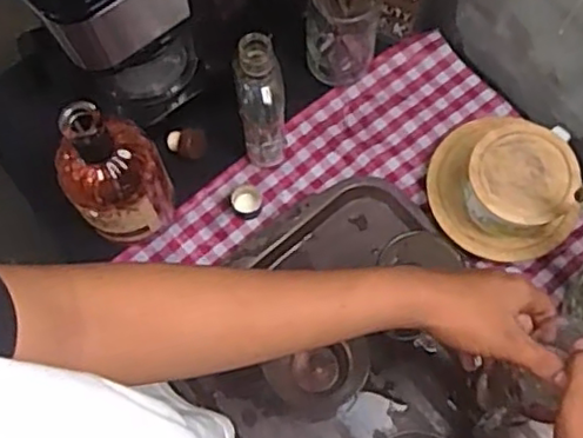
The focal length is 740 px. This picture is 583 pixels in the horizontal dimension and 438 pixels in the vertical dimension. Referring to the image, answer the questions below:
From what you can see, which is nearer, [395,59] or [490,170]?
[490,170]

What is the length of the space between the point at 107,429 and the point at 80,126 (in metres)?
0.326

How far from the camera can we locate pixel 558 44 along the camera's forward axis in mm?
735

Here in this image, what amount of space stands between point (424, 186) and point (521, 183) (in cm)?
13.0

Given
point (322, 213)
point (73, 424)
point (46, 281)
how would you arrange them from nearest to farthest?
point (73, 424) → point (46, 281) → point (322, 213)

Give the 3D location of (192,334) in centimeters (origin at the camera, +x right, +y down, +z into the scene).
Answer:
(-6.0, 7.0, 45.0)

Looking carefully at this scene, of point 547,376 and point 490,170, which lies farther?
point 490,170

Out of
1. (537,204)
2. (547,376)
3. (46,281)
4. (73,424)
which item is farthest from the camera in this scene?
(537,204)

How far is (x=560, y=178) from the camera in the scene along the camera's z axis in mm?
697

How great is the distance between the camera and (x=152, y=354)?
44.3 centimetres

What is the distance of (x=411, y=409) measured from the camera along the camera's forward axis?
2.417 feet

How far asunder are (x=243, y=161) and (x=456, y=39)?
28.6cm

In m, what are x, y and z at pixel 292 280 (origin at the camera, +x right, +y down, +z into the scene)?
(0.000, 0.040, 0.485)

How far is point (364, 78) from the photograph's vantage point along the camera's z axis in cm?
85.4

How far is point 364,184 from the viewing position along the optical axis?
0.801 metres

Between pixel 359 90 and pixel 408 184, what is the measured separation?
130 mm

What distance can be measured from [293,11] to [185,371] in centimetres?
58.3

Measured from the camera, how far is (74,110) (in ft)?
1.997

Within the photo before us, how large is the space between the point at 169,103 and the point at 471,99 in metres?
0.338

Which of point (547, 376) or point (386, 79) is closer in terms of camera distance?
point (547, 376)

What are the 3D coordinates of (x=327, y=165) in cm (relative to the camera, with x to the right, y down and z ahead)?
(4.0, -5.9, 82.1)

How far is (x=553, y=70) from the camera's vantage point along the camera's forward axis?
768 millimetres

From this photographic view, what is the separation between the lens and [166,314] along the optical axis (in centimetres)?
44.2
